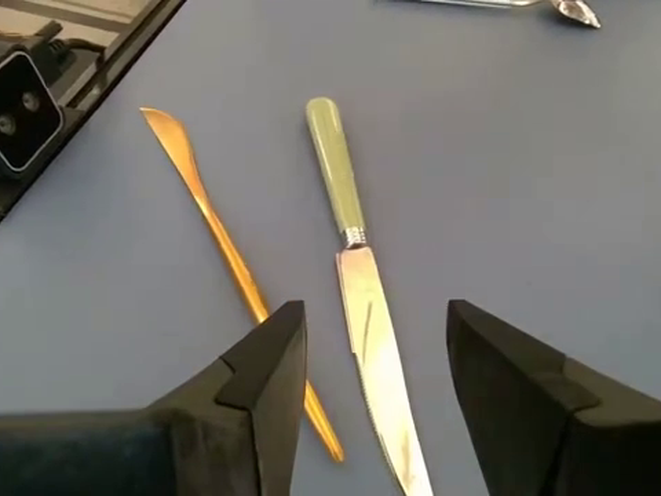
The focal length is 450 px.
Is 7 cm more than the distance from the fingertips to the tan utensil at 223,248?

No

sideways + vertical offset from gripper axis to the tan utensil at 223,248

Left 2.5 in, down 0.8 in

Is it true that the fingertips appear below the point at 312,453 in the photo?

No

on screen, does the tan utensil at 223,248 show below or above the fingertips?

Above

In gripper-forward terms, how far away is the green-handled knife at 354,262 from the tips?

4.2 in

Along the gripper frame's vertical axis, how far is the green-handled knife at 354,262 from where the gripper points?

Down 1.1 in

